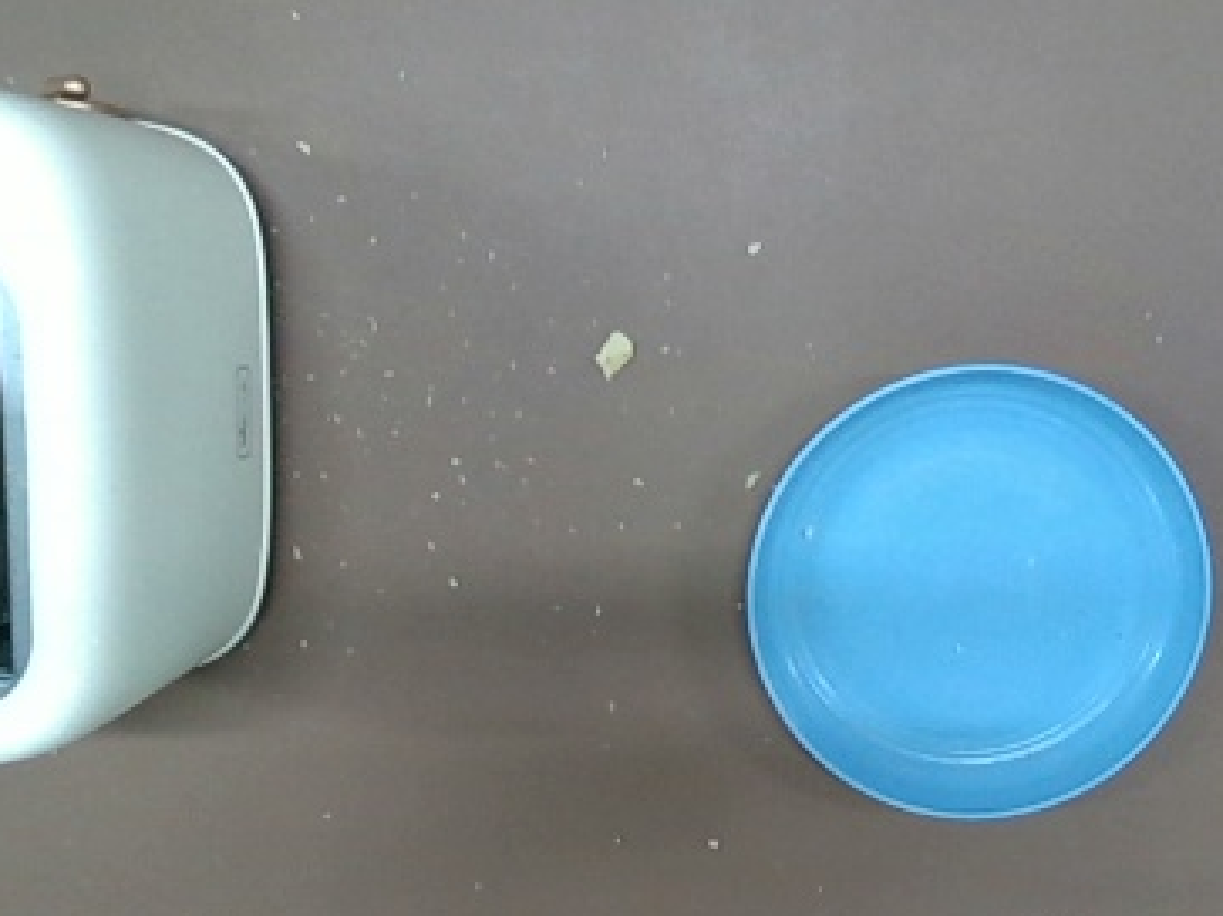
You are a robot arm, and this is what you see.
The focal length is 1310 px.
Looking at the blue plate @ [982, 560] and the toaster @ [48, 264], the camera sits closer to the toaster.
